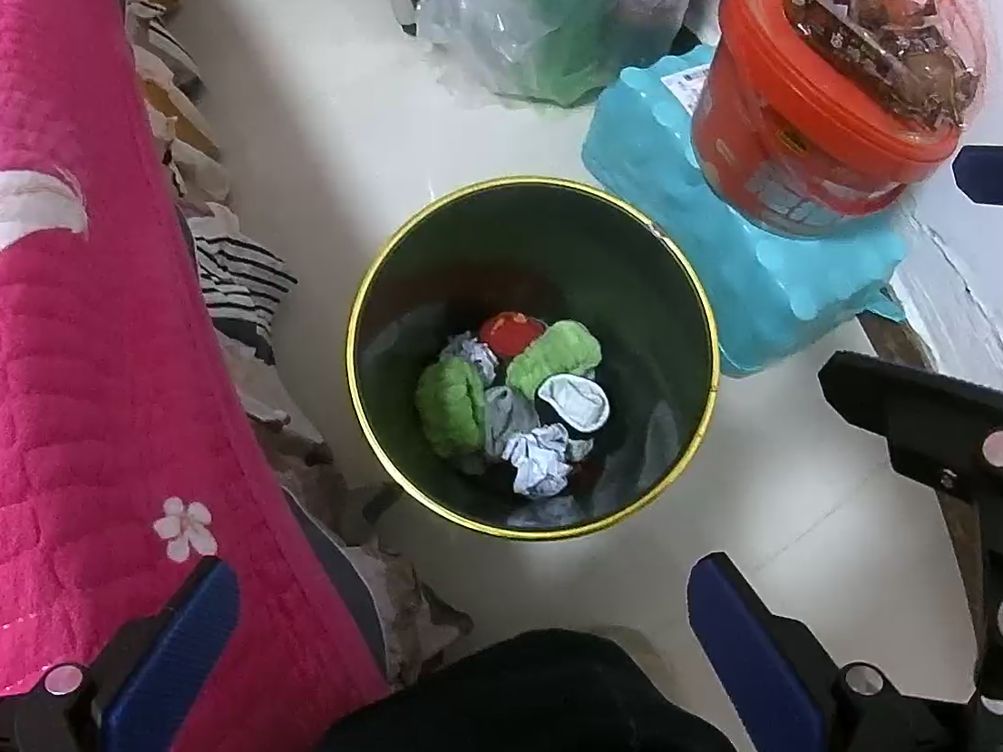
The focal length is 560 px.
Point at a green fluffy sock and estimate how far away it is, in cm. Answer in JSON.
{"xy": [452, 391], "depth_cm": 49.6}
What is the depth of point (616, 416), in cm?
53.3
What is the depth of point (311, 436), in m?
0.52
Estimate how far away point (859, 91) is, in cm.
25.9
